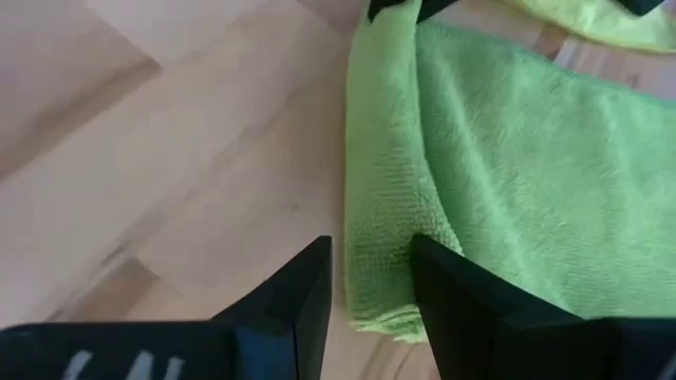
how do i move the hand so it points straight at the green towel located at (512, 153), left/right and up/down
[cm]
Move the gripper 6.8 cm right and 1.7 cm up.
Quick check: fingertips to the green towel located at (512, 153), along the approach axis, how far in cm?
Something like 5.9 cm.
